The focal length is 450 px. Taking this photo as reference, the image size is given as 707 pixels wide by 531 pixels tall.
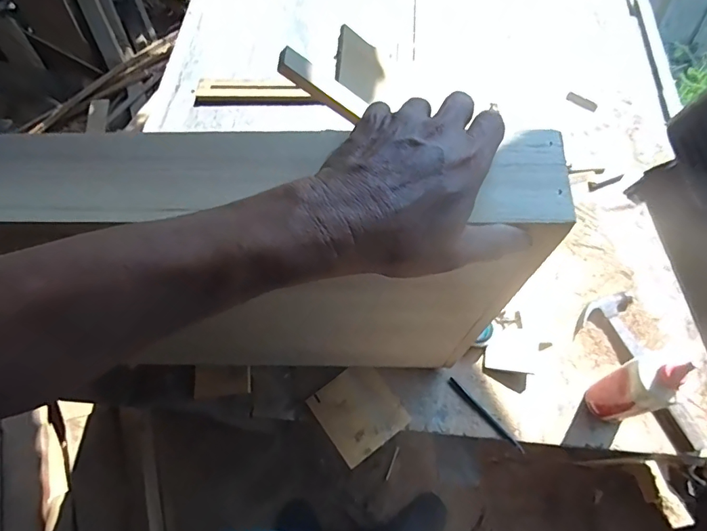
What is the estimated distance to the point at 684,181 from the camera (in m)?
0.20

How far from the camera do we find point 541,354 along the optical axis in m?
0.76

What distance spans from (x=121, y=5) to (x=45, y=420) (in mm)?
1719

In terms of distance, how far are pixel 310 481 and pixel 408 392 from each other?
571mm

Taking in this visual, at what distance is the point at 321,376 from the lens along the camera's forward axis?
2.421 feet

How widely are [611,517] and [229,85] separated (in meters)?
1.40

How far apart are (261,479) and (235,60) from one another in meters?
1.04

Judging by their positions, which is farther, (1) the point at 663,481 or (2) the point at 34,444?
(2) the point at 34,444

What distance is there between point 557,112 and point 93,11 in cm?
193.1

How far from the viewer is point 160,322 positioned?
0.768ft

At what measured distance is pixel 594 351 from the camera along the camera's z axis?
2.478ft

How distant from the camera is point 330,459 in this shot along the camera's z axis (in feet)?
3.75

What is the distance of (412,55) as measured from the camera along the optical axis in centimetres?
108.8

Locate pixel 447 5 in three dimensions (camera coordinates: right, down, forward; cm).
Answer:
(24.5, -67.6, 117.2)

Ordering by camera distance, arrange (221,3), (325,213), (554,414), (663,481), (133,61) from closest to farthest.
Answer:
(325,213), (554,414), (663,481), (221,3), (133,61)

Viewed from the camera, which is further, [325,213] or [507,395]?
[507,395]

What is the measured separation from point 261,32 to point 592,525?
1487mm

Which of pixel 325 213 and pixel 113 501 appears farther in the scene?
pixel 113 501

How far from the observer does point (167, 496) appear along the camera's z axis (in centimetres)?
110.6

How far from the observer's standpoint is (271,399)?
0.74 meters

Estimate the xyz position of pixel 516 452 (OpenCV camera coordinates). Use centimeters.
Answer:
(41.5, 47.6, 115.2)

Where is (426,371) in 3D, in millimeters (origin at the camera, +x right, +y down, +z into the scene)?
(120, 174, 743)

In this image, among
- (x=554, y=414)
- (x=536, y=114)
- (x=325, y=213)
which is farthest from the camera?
(x=536, y=114)
